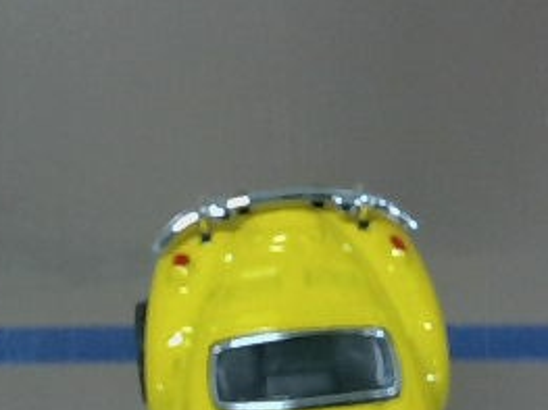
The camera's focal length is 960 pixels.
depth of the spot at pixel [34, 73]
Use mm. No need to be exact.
239 mm
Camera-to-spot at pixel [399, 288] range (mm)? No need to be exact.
152 mm
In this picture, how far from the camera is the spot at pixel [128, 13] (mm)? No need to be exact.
239 mm
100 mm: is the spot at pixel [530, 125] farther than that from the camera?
yes
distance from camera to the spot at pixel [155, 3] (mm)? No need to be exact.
239 mm
